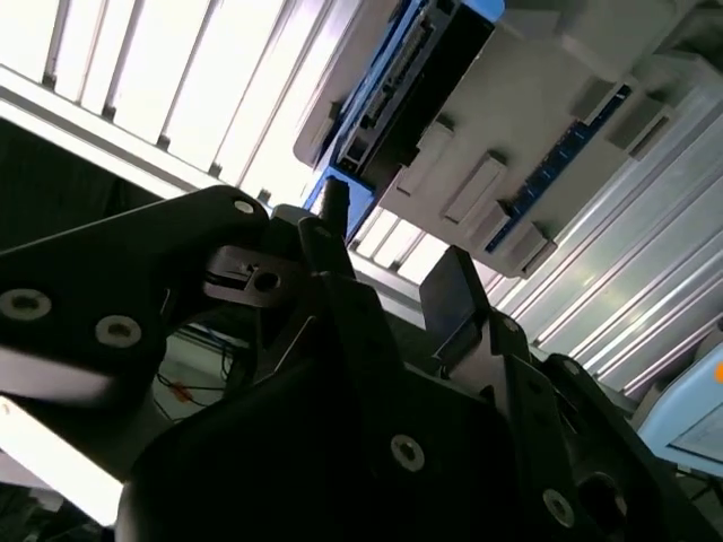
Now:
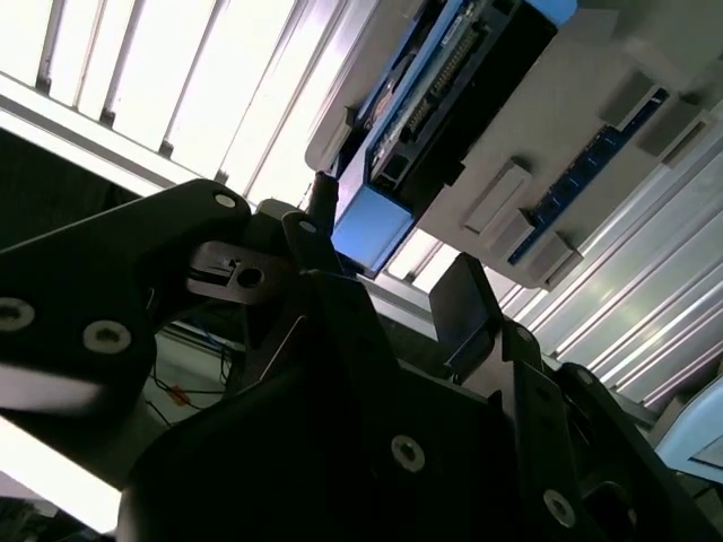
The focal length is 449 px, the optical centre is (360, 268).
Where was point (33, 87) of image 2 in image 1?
[40, 83]
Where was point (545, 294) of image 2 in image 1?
[525, 283]
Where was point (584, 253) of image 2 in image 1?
[562, 242]
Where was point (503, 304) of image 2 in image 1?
[487, 294]
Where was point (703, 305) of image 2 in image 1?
[678, 295]
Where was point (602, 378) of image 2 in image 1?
[585, 366]
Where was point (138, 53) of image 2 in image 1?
[137, 52]
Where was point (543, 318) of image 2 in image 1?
[525, 307]
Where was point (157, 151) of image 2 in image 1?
[155, 144]
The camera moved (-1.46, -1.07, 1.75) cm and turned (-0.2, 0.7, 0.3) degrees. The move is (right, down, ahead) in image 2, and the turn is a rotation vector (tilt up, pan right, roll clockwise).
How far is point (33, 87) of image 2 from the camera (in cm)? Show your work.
Same point in image 1: (40, 83)
Lens distortion: small
Corrected for the turn = (40, 83) rotated by (0.2, -0.7, -0.3) degrees = (30, 81)
Shift in y = 81 - 87 = -6 px, too small to triangulate
Depth ≈ 27.8 cm
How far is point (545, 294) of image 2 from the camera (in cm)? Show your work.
Same point in image 1: (525, 283)
Lens distortion: small
Corrected for the turn = (525, 283) rotated by (0.2, -0.7, -0.3) degrees = (519, 281)
Shift in x = 519 - 545 = -26 px
Pixels from centre = 519 - 360 = 159 px
Depth = (focal length * move right - pixels from centre * move ahead) / shift = (449 * (-1.46) - 159 * 1.75) / (-26) = (-655.54 - 278.25) / (-26) = -933.79 / (-26) = 35.9 cm
